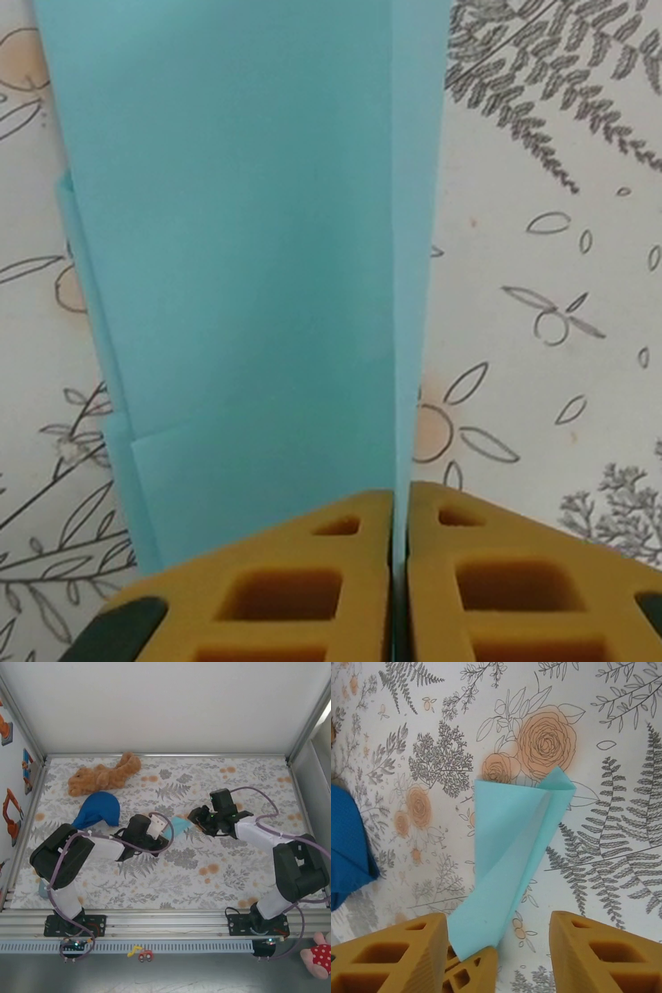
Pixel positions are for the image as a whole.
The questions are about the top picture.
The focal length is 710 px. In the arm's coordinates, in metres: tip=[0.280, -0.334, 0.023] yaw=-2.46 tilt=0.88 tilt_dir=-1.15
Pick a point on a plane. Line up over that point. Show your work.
Plane: at (252, 188)
Spot straight below the gripper: (369, 524)
Error right in the picture ≈ -0.021 m
Error up in the picture ≈ 0.052 m
Picture right, in the arm's axes = (cos(yaw), sin(yaw)) = (cos(-2.46), sin(-2.46)) = (-0.777, -0.630)
Picture up, in the arm's axes = (-sin(yaw), cos(yaw)) = (0.630, -0.777)
Move = error right · picture right + error up · picture up = -0.021 · (-0.777, -0.630) + 0.052 · (0.630, -0.777) = (0.049, -0.027) m
Target = tip + move = (0.280, -0.334) + (0.049, -0.027) = (0.329, -0.361) m
Distance to move = √(0.049² + (-0.027)²) = 0.056 m
Lined up before the move (within 0.02 m)? 0.056 ≥ 0.02, so no
